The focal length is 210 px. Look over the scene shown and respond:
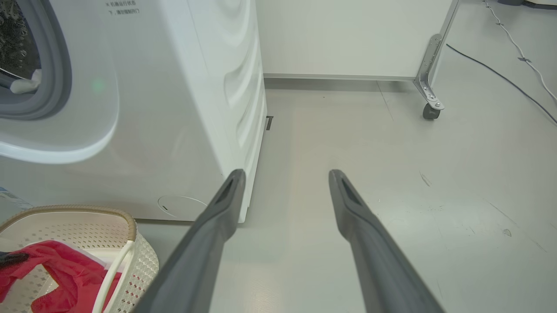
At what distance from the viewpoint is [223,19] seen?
1.124 feet

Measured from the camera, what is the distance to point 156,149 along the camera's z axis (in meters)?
0.310

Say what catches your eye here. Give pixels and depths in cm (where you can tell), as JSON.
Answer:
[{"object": "cable", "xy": [500, 75]}, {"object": "steel drum", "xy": [13, 34]}, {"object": "caster", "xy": [431, 112], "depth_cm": 70.9}]

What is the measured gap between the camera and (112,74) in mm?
244

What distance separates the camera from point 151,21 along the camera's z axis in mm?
191

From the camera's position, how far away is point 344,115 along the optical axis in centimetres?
78.1

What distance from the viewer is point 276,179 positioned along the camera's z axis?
23.49 inches

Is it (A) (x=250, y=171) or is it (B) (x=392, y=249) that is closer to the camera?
(B) (x=392, y=249)

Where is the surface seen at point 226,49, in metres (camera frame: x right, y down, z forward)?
(-0.081, -0.196, 0.357)

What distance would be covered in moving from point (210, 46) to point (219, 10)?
0.085m

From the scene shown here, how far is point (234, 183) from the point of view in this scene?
99mm

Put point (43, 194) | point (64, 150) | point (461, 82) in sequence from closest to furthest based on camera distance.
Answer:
point (64, 150) < point (43, 194) < point (461, 82)

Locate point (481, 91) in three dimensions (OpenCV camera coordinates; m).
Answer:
(0.869, -0.321, 0.863)

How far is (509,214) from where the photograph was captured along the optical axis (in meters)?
0.482

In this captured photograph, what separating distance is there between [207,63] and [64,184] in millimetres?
375

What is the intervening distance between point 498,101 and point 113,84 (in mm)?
1223

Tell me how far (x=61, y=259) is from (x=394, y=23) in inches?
39.80

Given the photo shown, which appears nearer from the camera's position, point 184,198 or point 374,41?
point 184,198
